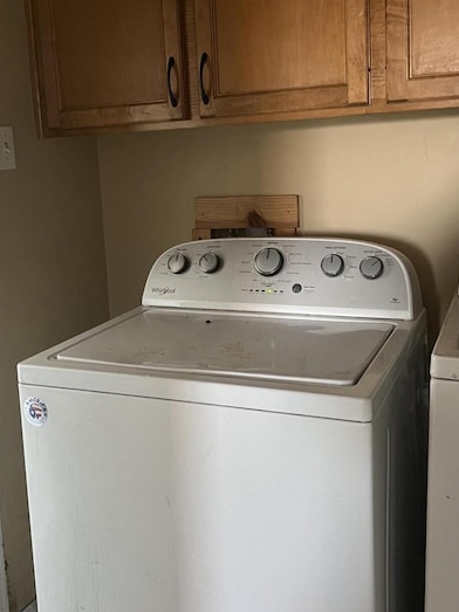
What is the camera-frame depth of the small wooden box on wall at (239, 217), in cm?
200.2
